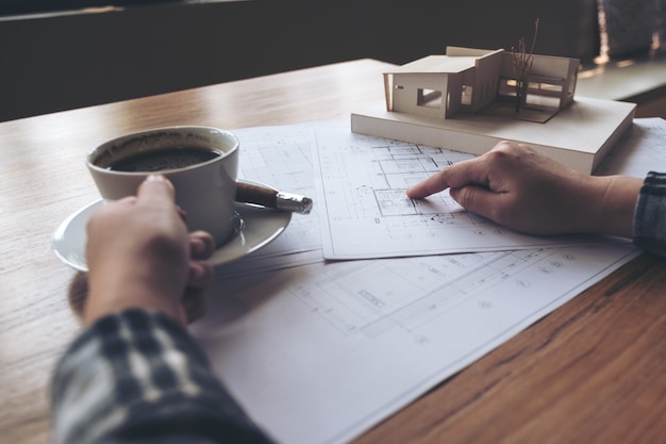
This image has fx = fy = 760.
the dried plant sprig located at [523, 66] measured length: 8.9 centimetres.
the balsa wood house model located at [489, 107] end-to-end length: 25.2 centimetres.
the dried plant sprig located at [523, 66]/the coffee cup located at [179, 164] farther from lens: The dried plant sprig.
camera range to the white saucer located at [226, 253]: 46.9 centimetres.
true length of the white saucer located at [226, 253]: 15.3 centimetres.
